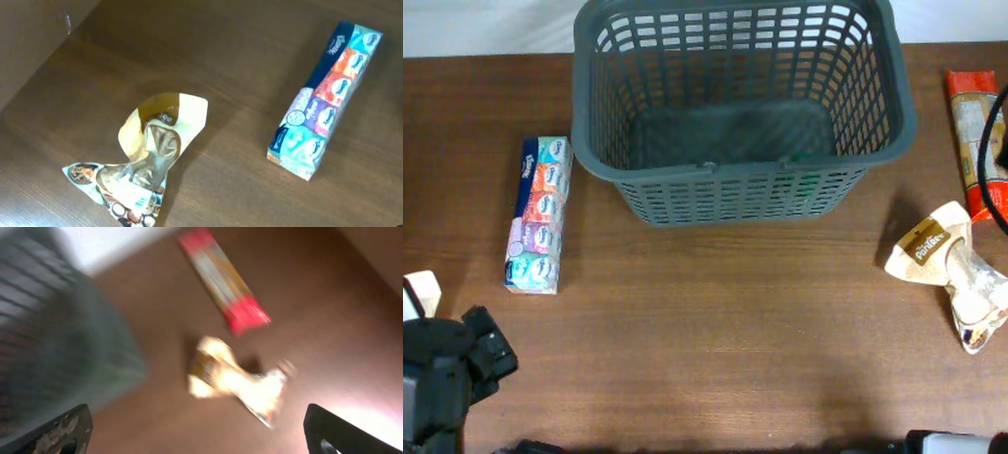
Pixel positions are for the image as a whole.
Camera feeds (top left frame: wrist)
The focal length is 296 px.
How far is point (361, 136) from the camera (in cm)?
46.5
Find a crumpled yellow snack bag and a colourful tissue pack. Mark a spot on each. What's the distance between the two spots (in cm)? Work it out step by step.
Crumpled yellow snack bag: at (145, 173), depth ≈ 41.8 cm
Colourful tissue pack: at (326, 99), depth ≈ 42.8 cm
Offset across the image ≈ 28.0 cm
Depth offset = 42.8 - 41.8 = 1.0 cm
Straight-line distance = √(offset across the image² + depth offset²) = √(28.0² + 1.0²) = 28.0 cm
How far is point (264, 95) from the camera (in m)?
0.501
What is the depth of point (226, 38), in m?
0.551
